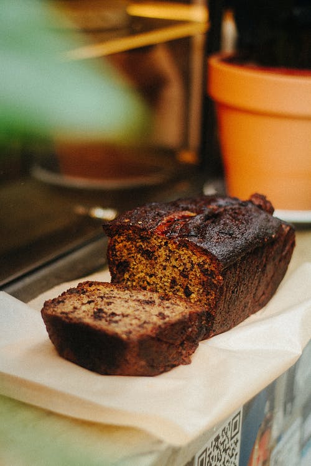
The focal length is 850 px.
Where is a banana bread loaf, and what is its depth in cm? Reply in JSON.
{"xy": [204, 253], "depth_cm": 71.5}
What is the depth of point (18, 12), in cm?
82.6
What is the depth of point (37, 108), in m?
0.920
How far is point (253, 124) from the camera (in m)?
0.966
